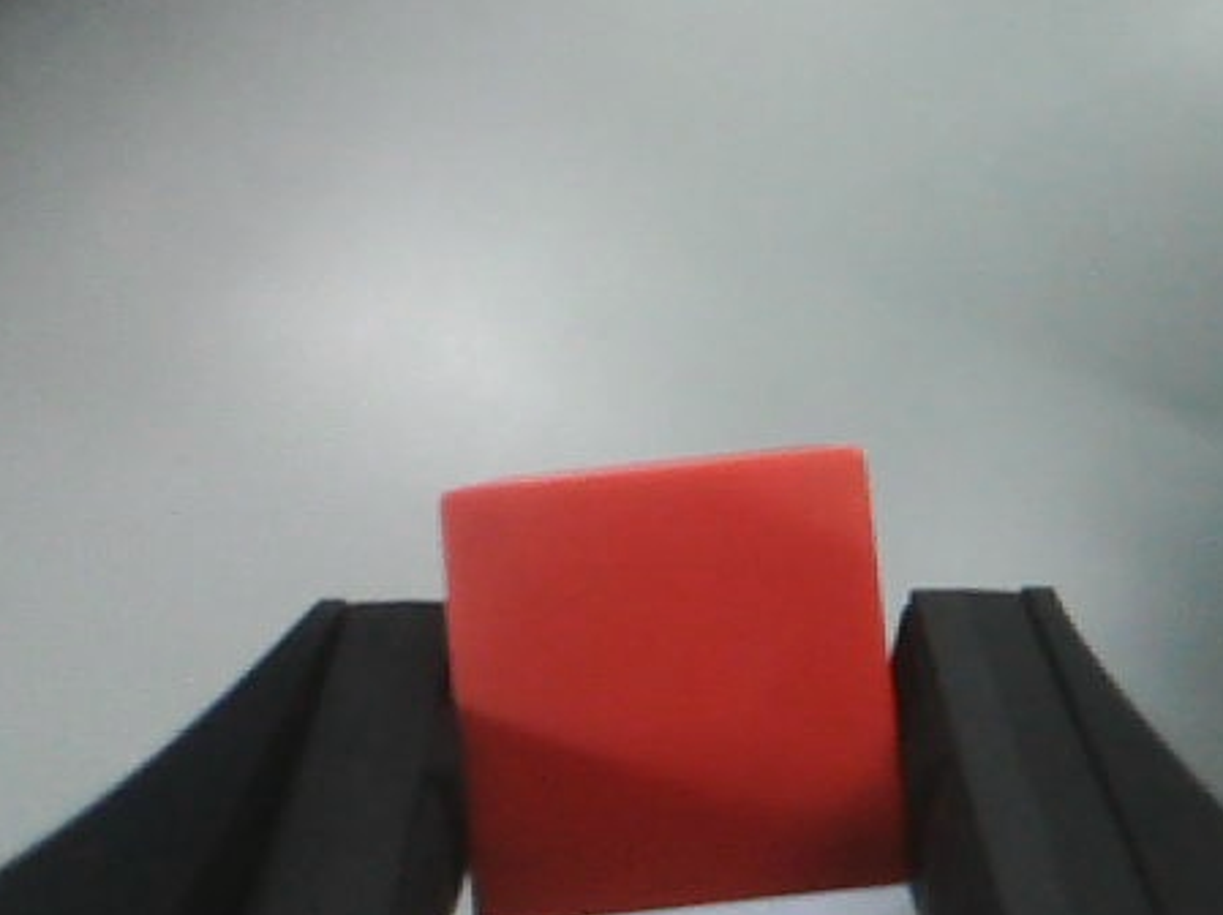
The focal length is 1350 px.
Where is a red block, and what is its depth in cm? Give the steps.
Location: (671, 676)
Edges: (648, 468), (695, 904)
Size in the image = sqrt((695 - 648)^2 + (904 - 468)^2) = 439 px
Physical size: about 3.6 cm
Distance = focal length * physical size / size in the image = 1350 * 3.6 / 439 = 11.1 cm
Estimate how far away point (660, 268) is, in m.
1.35
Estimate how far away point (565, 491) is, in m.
0.12
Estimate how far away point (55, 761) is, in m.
1.07
